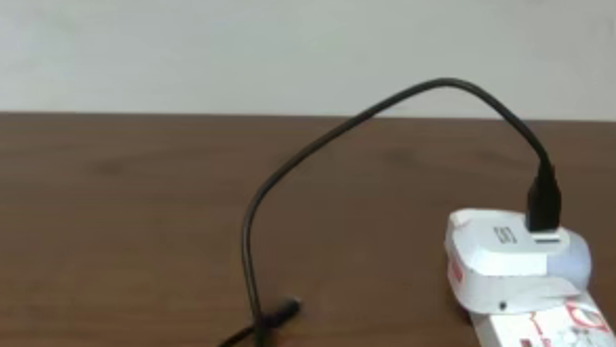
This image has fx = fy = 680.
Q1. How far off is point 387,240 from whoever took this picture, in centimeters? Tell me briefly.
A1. Relative to the camera, point 387,240 sits at a depth of 44.1 centimeters.

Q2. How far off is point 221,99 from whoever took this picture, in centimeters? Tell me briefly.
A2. Relative to the camera, point 221,99 sits at a depth of 61.7 centimeters.

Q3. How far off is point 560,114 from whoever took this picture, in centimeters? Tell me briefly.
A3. Relative to the camera, point 560,114 sits at a depth of 62.7 centimeters.

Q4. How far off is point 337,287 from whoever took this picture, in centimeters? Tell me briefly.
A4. Relative to the camera, point 337,287 sits at a depth of 39.7 centimeters.

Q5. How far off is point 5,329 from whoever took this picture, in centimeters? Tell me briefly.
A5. Relative to the camera, point 5,329 sits at a depth of 36.4 centimeters.

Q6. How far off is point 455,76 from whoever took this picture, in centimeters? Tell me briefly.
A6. Relative to the camera, point 455,76 sits at a depth of 61.1 centimeters.

